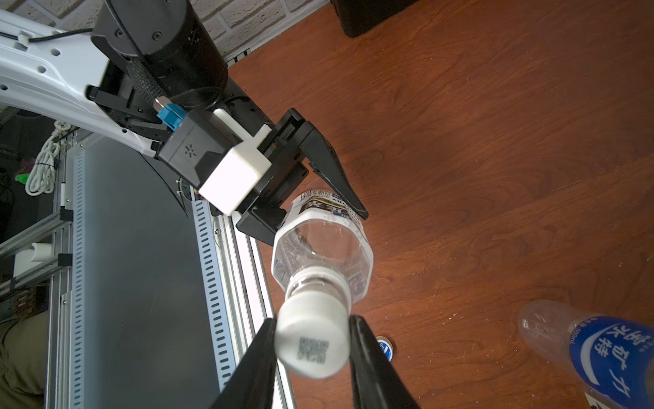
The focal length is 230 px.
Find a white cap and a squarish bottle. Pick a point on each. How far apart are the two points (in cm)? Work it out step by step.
White cap: pixel (312, 333), depth: about 8.4 cm
Squarish bottle: pixel (314, 219), depth: about 13.6 cm
Offset across the image: about 3.5 cm
Depth offset = 13.6 - 8.4 = 5.2 cm
Total distance = sqrt(offset across the image^2 + depth offset^2) = sqrt(3.5^2 + 5.2^2) = 6.3 cm
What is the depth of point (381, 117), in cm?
41.4
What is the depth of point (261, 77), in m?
0.512
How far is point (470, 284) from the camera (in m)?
0.326
